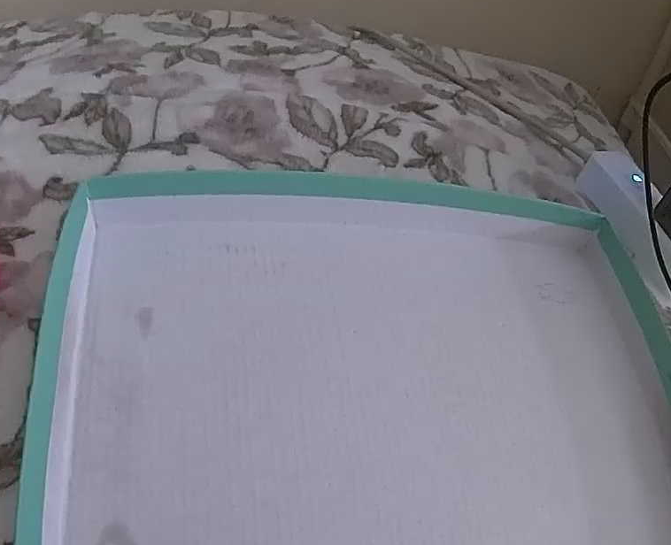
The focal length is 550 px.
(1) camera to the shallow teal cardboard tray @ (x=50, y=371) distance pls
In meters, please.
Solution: approx. 0.171 m
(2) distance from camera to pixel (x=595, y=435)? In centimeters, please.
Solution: approx. 23.0 cm
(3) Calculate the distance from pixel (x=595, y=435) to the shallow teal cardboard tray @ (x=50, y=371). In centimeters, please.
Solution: approx. 23.6 cm
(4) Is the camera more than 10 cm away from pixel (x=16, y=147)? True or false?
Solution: true
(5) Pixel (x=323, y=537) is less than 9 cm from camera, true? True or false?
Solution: false
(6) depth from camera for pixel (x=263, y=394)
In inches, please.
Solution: approx. 8.1 in
